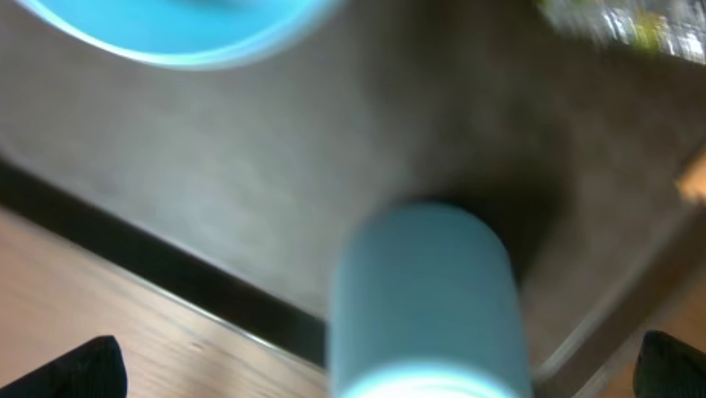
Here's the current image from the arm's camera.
What's the distance between the pale cup at (x=425, y=322) and the serving tray at (x=281, y=152) (centimetres)? Number only. 9.0
Relative to the camera, is the serving tray at (x=281, y=152) farther off than the pale cup at (x=425, y=322)? Write 1 for yes and 0 for no. 1
Find the distance between the surface at (x=2, y=345) and the surface at (x=213, y=259). (in centimetres) Number only. 11.9
Is it the surface at (x=11, y=317) or the surface at (x=29, y=389) that's farther from the camera? surface at (x=11, y=317)
Could you estimate how far the surface at (x=87, y=84) is from the camera (centimetres)? Number only. 19.3
distance from camera to the surface at (x=2, y=345) (centimetres)? Number only. 24.5
Estimate the camera's range to the surface at (x=637, y=282). (in centimetres) Number only. 20.1
Report the depth value at the surface at (x=274, y=227). (in centimetres) Number only. 20.8
